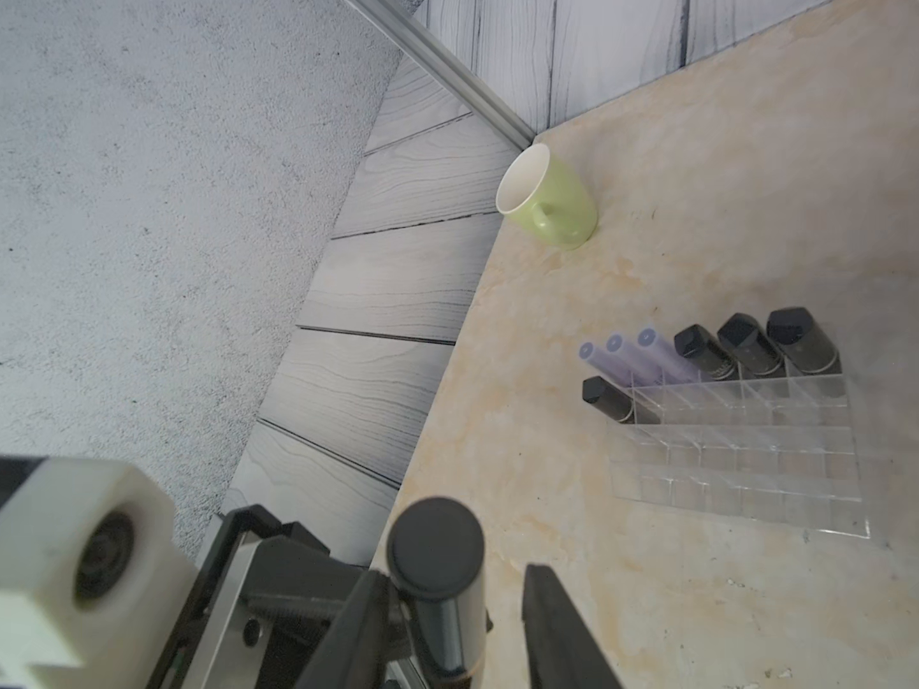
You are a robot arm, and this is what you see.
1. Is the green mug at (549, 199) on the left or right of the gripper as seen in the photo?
Right.
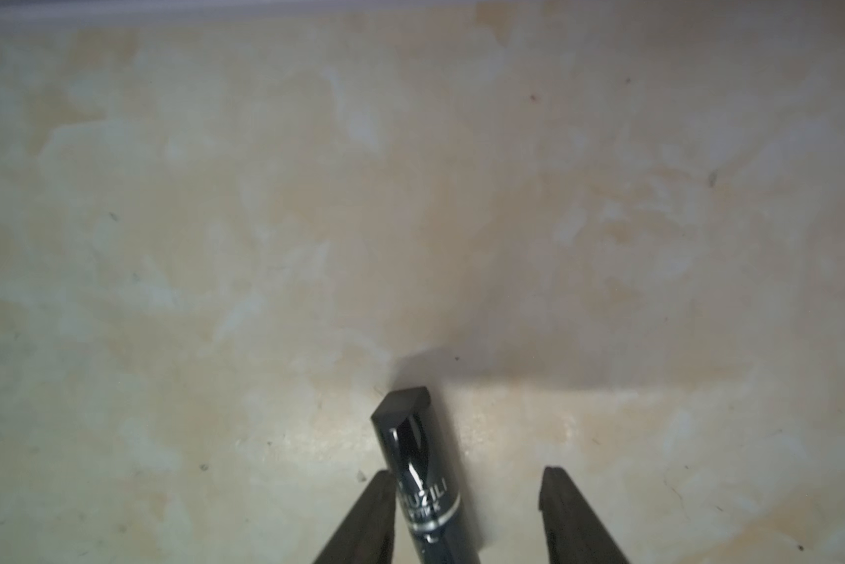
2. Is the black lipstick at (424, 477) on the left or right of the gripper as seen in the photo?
Left.
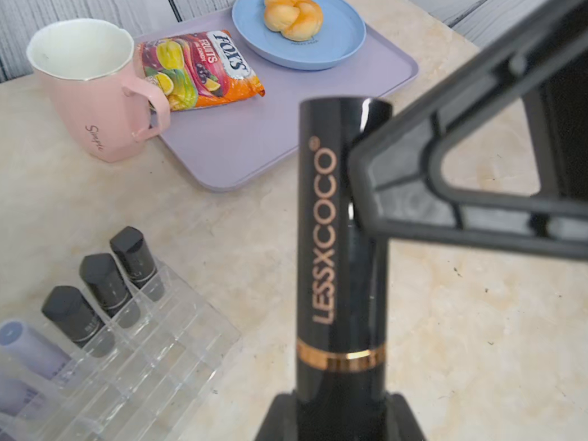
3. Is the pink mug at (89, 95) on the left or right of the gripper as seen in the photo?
Left.
